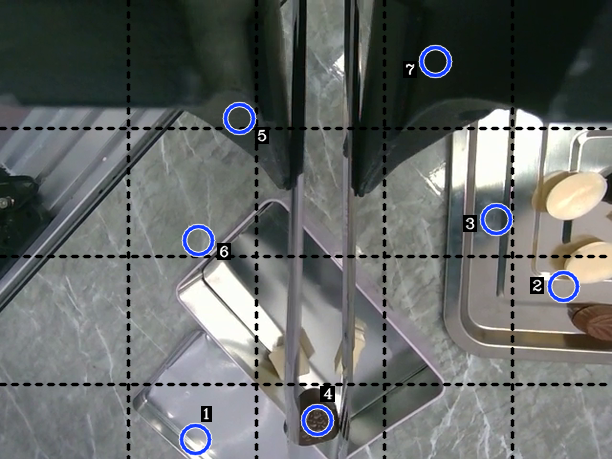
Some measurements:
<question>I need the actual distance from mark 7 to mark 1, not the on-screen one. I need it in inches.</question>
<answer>about 16.3 inches</answer>
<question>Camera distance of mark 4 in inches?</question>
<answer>about 5.9 inches</answer>
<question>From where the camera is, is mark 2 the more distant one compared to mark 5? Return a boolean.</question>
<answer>true</answer>
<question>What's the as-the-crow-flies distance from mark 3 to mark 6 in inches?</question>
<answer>about 9.7 inches</answer>
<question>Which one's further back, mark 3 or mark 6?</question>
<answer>mark 6</answer>
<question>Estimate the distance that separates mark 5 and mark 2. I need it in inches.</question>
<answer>about 12.0 inches</answer>
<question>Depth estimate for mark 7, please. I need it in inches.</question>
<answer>about 2.4 inches</answer>
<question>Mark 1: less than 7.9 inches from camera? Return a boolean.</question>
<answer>false</answer>
